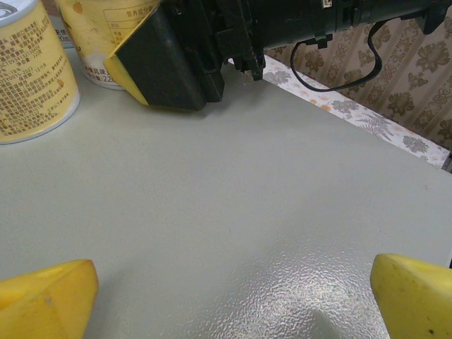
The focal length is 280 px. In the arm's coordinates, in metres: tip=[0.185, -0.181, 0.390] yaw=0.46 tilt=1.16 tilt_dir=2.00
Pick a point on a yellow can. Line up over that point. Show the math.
Yellow can: at (39, 95)
Spot straight below the gripper: (229, 293)
Offset right in the picture ≈ -0.105 m
Offset up in the picture ≈ 0.094 m
Picture right, in the arm's axes = (cos(yaw), sin(yaw)) = (cos(0.46), sin(0.46)) = (0.896, 0.444)
Picture up, in the arm's axes = (-sin(yaw), cos(yaw)) = (-0.444, 0.896)
Move = offset right * picture right + offset up * picture up = -0.105 * (0.896, 0.444) + 0.094 * (-0.444, 0.896) = (-0.136, 0.038) m
Target = tip + move = (0.185, -0.181) + (-0.136, 0.038) = (0.049, -0.143) m
Distance to move = sqrt((-0.136)^2 + 0.038^2) = 0.141 m
Lined up before the move (within 0.02 m)? 0.141 >= 0.02, so no
